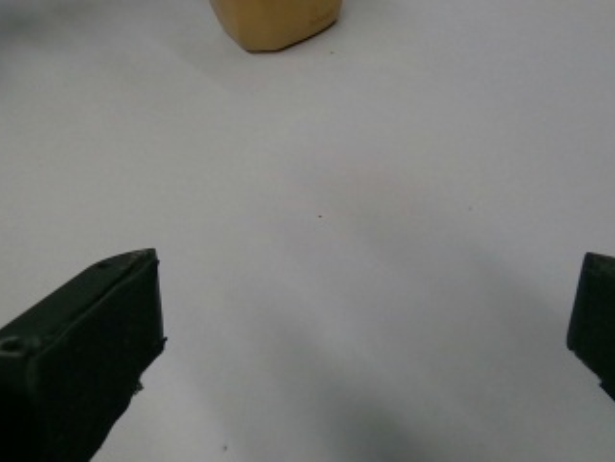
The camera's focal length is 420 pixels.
Input: Checking: how far is the point at (62, 122) from my camera right now? Tell me briefly.
Output: 25.6 cm or so.
Input: Which is nearer to the camera, would you say: the point at (16, 143) or the point at (73, 314)? Tell me briefly.
Output: That's the point at (73, 314).
Input: How far is the point at (202, 410) from where the picture was taken? Tell me briefly.
Output: I'd say 14.7 cm.
Input: Looking at this photo, what's the depth of the point at (456, 158)? Tell me briefly.
Output: I'd say 19.6 cm.
Input: Is the gap between the camera and the point at (585, 441) smaller than 29 cm? Reply YES or NO.
Output: YES
